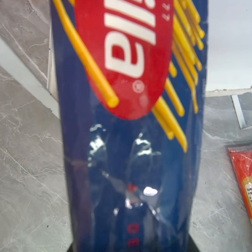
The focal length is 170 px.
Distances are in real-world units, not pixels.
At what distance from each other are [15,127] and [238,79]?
13.06 inches

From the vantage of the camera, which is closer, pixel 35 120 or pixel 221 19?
pixel 221 19

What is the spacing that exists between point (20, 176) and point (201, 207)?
0.294m

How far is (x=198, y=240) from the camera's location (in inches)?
10.24

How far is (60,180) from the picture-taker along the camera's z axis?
0.280m

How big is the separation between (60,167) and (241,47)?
0.943 feet

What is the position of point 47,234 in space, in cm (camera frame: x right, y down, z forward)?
(-11.5, 14.9, 26.1)

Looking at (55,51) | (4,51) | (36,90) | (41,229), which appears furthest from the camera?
(41,229)

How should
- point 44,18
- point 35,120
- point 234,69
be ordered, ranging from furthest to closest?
point 44,18 → point 35,120 → point 234,69

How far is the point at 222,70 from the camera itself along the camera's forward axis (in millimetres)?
151

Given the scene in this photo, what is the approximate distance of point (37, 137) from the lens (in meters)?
0.297

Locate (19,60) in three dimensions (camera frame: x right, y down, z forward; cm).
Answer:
(-5.3, -3.1, 8.5)

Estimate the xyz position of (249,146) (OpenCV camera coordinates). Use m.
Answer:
(0.213, 0.032, 0.285)

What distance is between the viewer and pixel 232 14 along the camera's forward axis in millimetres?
168

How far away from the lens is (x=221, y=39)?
0.524 feet

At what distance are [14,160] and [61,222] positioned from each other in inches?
4.76

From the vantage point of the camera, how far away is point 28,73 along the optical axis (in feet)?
0.315

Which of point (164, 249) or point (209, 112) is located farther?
point (209, 112)

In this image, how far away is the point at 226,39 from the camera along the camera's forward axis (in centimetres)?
15.9

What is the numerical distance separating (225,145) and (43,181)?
31.6cm

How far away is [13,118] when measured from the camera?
0.998ft

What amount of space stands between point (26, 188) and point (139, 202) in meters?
0.284

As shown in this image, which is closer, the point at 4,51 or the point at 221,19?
the point at 4,51
